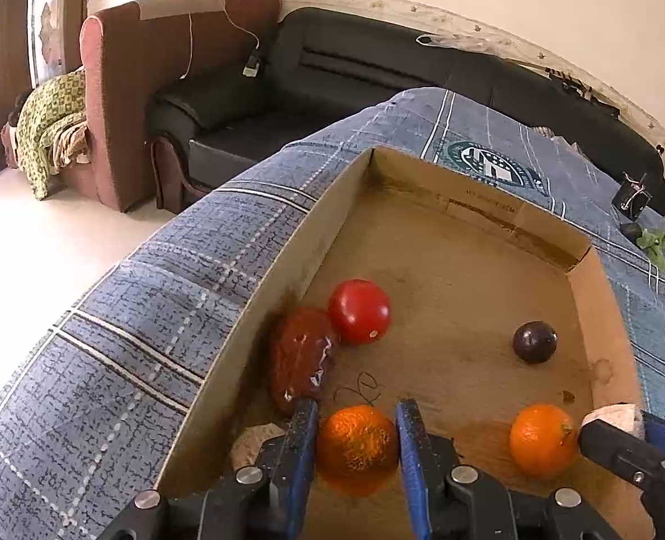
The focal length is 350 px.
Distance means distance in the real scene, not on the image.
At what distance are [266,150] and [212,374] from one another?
1.064 m

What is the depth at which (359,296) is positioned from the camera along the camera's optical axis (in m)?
0.152

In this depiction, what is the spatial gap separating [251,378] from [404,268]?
11.9 centimetres

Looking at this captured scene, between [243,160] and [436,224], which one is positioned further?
[243,160]

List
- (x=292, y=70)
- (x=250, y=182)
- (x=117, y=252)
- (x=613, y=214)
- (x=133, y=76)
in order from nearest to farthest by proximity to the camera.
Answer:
(x=250, y=182) < (x=613, y=214) < (x=133, y=76) < (x=117, y=252) < (x=292, y=70)

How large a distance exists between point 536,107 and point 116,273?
138.4cm

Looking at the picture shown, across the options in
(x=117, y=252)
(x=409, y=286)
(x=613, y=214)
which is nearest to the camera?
(x=409, y=286)

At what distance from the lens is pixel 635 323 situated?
8.87 inches

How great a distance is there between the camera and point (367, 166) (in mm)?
250

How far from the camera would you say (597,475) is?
12.0 cm

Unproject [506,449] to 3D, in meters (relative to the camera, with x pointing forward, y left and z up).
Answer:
(0.131, -0.082, -0.083)

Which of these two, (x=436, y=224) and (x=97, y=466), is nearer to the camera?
(x=97, y=466)

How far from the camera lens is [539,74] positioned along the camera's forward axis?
105.5 centimetres

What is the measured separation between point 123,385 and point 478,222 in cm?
26.1

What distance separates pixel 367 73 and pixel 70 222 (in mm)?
1470

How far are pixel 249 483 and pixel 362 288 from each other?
0.333 ft

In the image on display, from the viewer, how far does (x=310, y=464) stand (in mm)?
86

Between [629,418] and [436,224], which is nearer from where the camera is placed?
[629,418]

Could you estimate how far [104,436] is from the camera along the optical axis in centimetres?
10.7

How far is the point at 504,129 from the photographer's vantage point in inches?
20.29

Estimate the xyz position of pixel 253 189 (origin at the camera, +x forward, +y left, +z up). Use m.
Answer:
(0.238, 0.057, 0.058)

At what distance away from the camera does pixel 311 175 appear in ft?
0.860

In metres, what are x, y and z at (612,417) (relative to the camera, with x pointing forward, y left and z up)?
(0.110, -0.130, -0.064)
